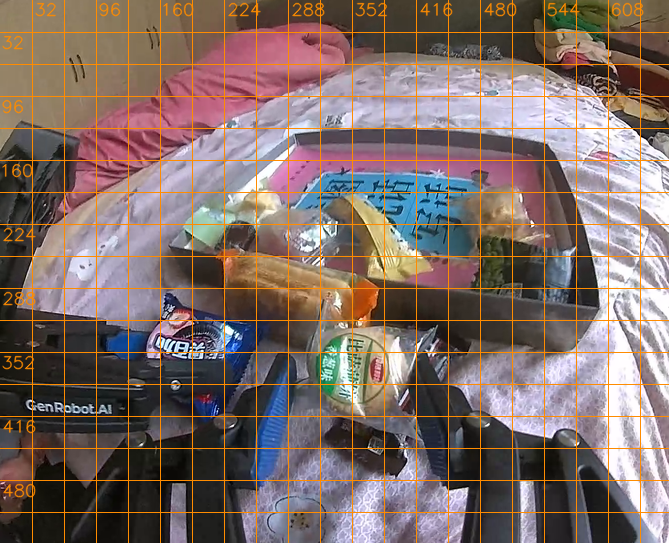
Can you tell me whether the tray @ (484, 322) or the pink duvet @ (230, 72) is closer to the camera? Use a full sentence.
Comparing the tray @ (484, 322) with the pink duvet @ (230, 72), the nearer to the camera is the tray.
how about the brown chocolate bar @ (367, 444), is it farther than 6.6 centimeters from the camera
yes
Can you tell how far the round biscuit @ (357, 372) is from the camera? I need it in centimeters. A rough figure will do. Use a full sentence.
The round biscuit @ (357, 372) appears at a camera distance of 10 centimeters.
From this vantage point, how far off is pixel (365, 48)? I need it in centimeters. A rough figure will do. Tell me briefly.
The z-distance from the camera to pixel (365, 48) is 162 centimeters.
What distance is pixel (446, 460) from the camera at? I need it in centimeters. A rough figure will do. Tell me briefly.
Measured from the camera, pixel (446, 460) is 6 centimeters away.
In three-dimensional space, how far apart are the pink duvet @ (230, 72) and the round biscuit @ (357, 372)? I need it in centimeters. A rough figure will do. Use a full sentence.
The pink duvet @ (230, 72) and the round biscuit @ (357, 372) sit about 80 centimeters from each other.
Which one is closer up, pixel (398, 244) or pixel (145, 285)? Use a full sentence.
Between pixel (398, 244) and pixel (145, 285), the lens is nearest to pixel (398, 244).
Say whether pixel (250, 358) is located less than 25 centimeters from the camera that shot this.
yes
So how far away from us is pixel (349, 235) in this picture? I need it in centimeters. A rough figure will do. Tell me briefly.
Pixel (349, 235) has a depth from the camera of 22 centimeters.
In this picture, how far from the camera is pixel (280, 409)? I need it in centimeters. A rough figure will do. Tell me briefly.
In camera coordinates, pixel (280, 409) has a depth of 9 centimeters.
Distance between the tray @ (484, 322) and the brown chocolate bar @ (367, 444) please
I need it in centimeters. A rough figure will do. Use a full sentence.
As the crow flies, the tray @ (484, 322) to the brown chocolate bar @ (367, 444) is 9 centimeters.
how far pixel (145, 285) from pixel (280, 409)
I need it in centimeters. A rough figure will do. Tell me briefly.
The Euclidean distance from pixel (145, 285) to pixel (280, 409) measures 22 centimeters.
